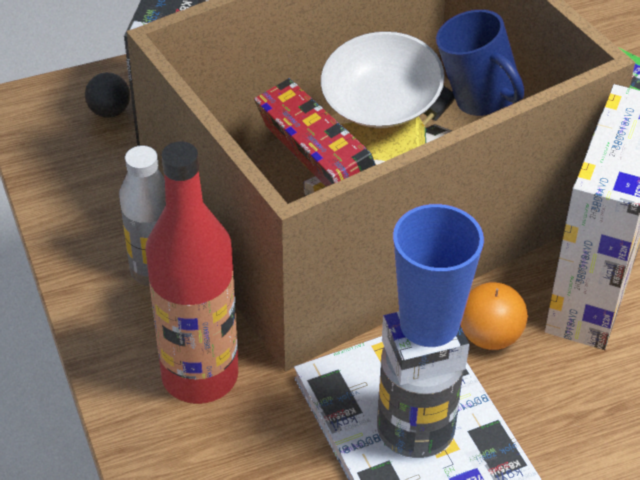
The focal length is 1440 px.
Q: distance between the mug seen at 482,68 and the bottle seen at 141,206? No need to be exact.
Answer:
It's about 0.4 meters.
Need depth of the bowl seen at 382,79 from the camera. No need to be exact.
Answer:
It's 1.5 meters away.
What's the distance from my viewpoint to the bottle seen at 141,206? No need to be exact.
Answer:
About 1.4 meters.
